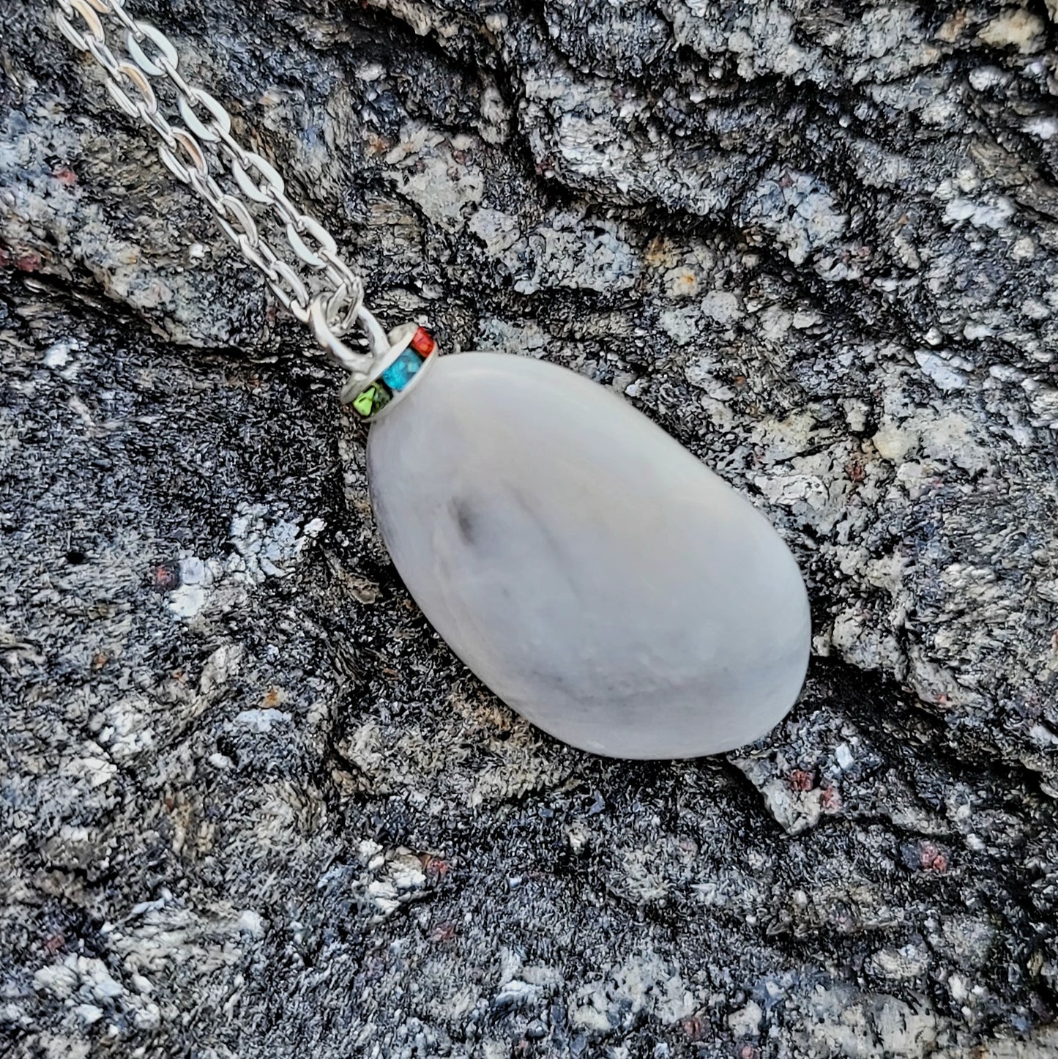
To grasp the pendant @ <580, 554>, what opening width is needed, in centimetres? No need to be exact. 2 centimetres.
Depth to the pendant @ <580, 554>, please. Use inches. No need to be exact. 3 inches.
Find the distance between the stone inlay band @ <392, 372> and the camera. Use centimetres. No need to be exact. 7 centimetres.
